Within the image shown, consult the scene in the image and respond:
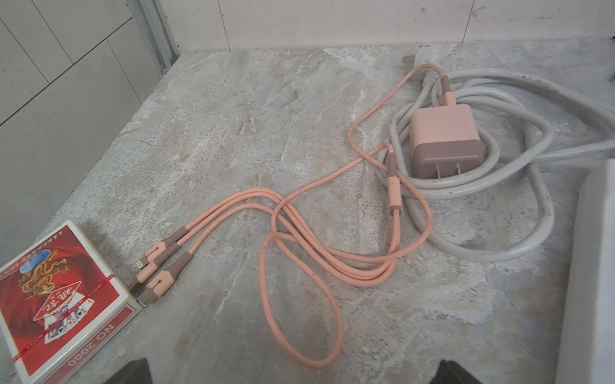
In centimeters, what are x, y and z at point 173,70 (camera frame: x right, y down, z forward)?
(-17.1, -14.3, 37.5)

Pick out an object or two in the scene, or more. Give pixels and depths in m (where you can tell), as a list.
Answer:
- coiled white cable (526, 238)
- card pack (61, 313): 0.163 m

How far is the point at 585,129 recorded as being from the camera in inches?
9.43

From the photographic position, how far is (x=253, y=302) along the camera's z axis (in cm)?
17.5

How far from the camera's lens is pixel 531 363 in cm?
14.3

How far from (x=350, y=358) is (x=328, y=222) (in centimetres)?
8.0

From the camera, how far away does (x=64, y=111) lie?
0.978 ft

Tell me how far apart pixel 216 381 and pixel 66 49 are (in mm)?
340

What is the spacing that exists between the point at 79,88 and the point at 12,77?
61mm

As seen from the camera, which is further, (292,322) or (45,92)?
(45,92)

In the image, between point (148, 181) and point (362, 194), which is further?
point (148, 181)

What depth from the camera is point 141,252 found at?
203 mm

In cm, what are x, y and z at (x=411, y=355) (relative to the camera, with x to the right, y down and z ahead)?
(5.1, 7.7, 15.1)

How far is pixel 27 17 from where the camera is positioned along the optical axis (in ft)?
0.87

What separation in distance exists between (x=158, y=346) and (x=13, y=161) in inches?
8.94

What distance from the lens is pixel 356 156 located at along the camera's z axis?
24.4 centimetres

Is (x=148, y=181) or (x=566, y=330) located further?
(x=148, y=181)

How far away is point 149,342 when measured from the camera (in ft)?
0.54
